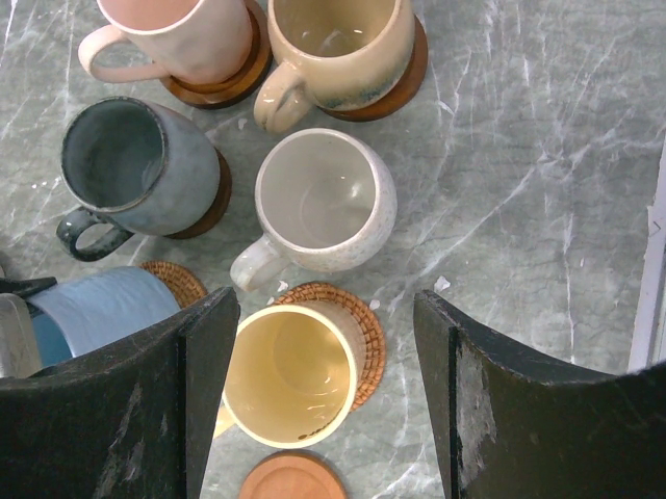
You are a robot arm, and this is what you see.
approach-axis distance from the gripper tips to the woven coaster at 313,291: 10 cm.
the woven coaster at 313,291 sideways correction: 2 cm to the left.
